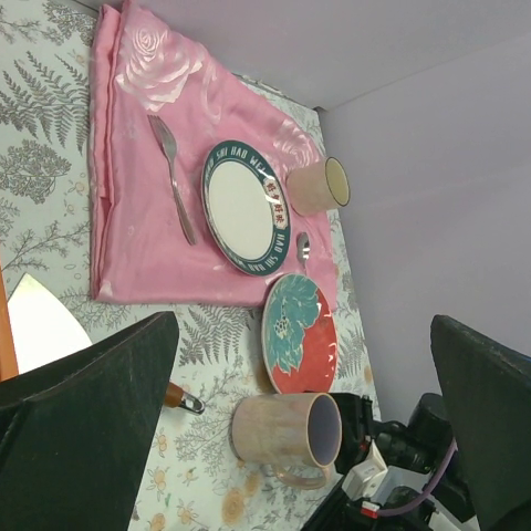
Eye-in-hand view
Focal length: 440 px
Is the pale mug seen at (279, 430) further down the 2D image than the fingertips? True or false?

True.

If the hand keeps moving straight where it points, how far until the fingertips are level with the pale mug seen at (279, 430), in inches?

3.9 inches.

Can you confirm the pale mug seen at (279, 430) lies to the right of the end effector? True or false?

False.

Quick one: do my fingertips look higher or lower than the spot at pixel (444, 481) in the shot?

Higher.

